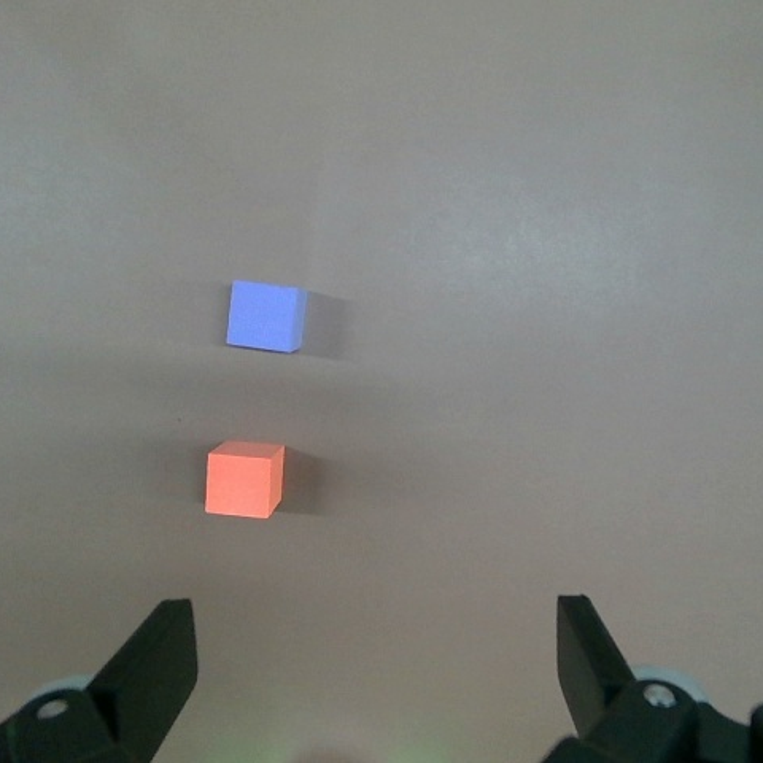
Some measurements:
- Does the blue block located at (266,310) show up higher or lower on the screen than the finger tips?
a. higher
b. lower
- a
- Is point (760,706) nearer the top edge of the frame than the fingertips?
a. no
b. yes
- a
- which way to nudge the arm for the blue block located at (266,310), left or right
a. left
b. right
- a
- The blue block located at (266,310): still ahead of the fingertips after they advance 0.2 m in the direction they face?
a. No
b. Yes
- b
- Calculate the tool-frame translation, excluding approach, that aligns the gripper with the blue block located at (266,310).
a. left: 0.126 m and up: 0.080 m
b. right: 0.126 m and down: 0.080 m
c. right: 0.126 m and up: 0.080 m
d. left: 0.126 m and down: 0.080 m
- a
